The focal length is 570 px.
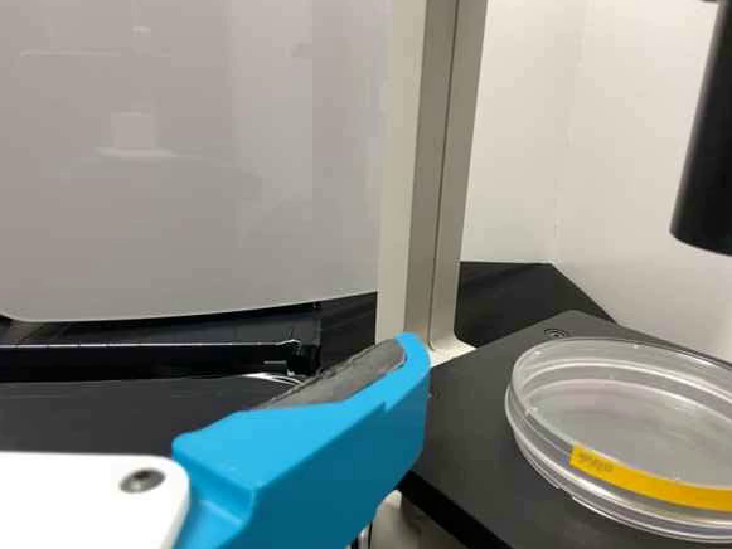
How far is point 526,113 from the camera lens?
0.832 meters

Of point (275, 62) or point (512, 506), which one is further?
point (275, 62)

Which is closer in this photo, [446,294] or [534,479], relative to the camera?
[534,479]

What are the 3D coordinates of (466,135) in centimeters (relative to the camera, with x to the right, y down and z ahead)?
(4.7, -6.5, 26.7)

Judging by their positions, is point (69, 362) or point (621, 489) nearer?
point (621, 489)

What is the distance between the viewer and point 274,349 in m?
0.318

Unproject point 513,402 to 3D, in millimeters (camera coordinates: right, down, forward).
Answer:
(51, 45, 199)

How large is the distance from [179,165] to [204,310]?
89mm

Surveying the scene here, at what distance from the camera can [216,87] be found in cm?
31.4

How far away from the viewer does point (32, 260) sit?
0.312 m

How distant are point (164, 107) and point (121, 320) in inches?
5.10

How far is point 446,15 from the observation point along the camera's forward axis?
0.238 metres

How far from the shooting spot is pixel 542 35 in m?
0.797

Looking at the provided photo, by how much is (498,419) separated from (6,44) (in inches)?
11.41

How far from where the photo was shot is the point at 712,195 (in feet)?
0.530

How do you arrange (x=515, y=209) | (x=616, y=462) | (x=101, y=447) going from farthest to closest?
(x=515, y=209), (x=101, y=447), (x=616, y=462)

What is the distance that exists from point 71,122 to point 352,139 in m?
0.154

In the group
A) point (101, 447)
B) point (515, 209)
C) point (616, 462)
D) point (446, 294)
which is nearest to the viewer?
point (616, 462)

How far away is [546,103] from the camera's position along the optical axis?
2.717 feet

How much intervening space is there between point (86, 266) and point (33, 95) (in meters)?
0.094

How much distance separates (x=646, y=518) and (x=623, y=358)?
0.096 metres

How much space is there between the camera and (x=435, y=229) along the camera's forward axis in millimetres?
273

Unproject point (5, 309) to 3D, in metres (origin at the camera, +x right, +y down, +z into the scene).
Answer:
(-0.201, 0.019, 0.315)
